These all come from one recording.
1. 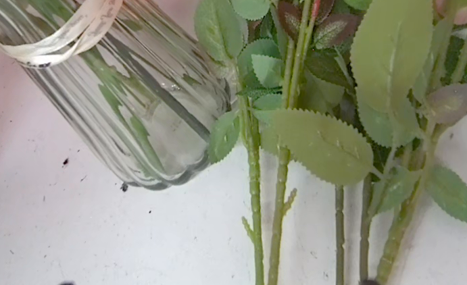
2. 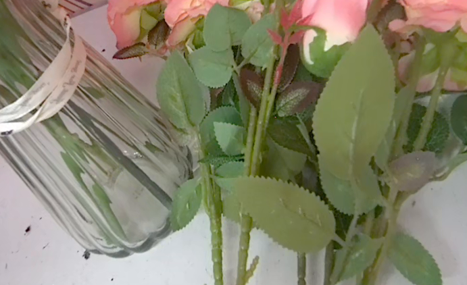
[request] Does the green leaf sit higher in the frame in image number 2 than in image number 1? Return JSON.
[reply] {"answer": "no"}
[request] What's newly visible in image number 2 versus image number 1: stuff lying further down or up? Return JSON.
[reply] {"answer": "up"}
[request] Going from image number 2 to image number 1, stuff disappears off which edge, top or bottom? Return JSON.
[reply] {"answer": "top"}
